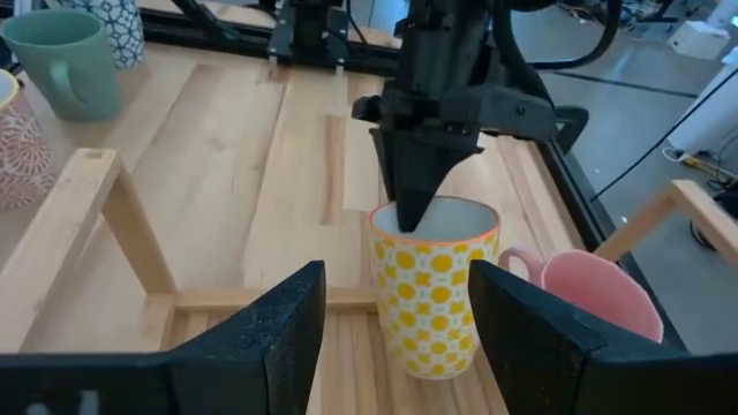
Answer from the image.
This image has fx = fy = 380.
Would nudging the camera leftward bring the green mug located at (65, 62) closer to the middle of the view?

Yes.

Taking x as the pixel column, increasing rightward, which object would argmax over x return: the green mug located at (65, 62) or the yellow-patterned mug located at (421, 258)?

The yellow-patterned mug.

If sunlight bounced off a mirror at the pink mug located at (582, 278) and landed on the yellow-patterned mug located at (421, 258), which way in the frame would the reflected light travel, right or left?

Left.

